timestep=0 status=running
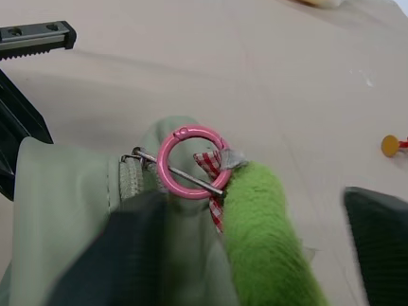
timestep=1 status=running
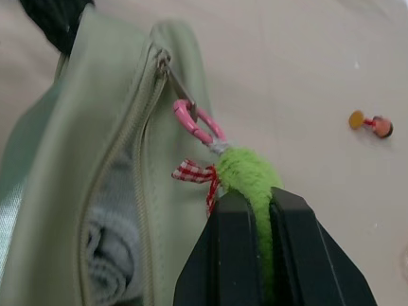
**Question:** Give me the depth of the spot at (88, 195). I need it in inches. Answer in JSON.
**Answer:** {"value_in": 4.7}

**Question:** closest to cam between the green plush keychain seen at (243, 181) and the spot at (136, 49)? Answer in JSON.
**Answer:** {"value": "green plush keychain seen at (243, 181)"}

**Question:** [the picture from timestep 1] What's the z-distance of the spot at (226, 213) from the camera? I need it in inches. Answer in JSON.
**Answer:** {"value_in": 3.0}

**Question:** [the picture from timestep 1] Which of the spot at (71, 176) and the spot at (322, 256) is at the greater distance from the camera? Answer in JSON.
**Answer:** {"value": "spot at (71, 176)"}

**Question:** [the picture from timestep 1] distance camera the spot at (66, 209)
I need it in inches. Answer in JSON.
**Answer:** {"value_in": 4.5}

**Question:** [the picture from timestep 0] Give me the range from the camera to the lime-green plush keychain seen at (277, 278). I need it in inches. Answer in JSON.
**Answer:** {"value_in": 3.3}

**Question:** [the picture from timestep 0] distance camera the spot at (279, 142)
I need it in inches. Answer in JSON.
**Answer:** {"value_in": 15.0}

